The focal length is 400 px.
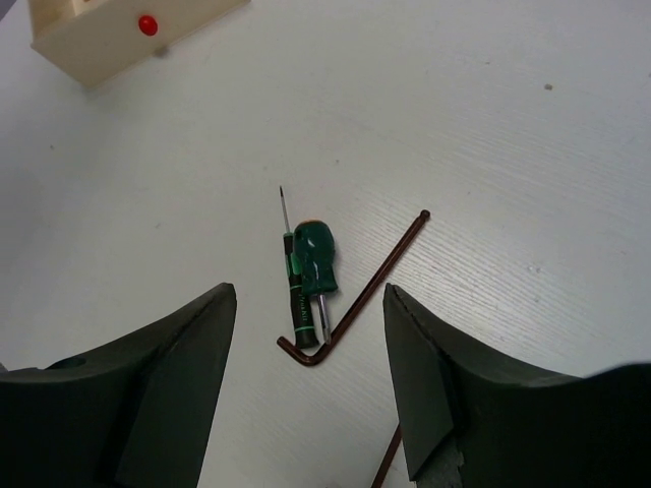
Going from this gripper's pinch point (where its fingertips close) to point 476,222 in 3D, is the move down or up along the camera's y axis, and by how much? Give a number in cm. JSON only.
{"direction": "up", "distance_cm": 3.9}

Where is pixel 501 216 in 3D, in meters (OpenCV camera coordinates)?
(0.138, -0.027, 0.311)

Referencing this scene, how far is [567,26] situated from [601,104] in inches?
3.22

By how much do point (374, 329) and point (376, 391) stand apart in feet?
0.151

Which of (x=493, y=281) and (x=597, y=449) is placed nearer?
(x=597, y=449)

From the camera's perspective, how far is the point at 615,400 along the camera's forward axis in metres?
0.037

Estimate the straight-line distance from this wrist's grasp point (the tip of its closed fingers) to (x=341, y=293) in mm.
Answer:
180

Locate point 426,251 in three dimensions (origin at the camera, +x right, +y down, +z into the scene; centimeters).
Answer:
(8.1, 0.1, 31.8)

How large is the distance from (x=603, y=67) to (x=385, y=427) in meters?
0.336

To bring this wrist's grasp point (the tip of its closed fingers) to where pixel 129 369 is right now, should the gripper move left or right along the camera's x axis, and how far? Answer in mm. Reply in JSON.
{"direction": "left", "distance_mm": 30}

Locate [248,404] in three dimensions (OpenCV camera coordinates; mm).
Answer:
(-62, 125, 322)

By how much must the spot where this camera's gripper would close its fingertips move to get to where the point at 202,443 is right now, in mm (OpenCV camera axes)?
(-29, 40, -35)

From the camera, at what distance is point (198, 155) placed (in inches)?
16.06

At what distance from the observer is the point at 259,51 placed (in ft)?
1.396

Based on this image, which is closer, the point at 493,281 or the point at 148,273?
the point at 493,281

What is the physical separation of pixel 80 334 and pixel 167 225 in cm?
13.5

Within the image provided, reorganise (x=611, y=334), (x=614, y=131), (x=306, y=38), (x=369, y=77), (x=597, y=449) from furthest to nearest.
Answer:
1. (x=306, y=38)
2. (x=369, y=77)
3. (x=614, y=131)
4. (x=611, y=334)
5. (x=597, y=449)

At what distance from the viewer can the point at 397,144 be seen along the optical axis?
1.154ft

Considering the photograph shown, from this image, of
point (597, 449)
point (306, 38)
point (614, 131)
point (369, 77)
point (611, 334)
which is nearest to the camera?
point (597, 449)

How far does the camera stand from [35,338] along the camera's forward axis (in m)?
0.398

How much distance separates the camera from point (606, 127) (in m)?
0.308

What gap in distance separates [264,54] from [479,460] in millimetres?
442

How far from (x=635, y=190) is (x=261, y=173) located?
305 mm

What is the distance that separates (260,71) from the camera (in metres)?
0.417

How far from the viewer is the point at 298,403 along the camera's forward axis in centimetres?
31.1

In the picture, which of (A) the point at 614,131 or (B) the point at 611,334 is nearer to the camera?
(B) the point at 611,334

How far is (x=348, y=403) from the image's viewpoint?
30.2 cm
